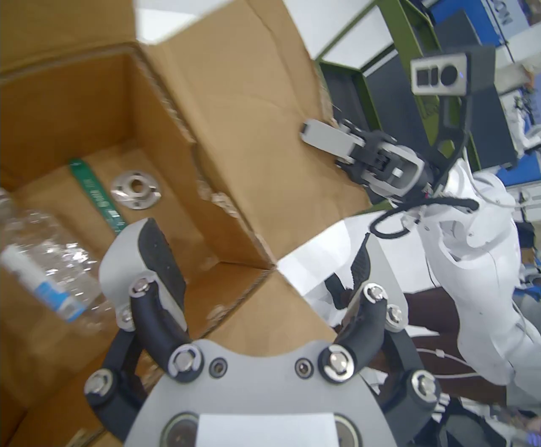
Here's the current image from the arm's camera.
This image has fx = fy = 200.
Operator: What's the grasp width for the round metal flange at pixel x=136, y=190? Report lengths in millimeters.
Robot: 56
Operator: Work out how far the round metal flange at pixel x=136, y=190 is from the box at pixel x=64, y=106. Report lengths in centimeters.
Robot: 12.6
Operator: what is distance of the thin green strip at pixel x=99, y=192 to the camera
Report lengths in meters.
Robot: 0.257
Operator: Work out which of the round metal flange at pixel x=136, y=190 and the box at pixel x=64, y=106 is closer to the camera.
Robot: box
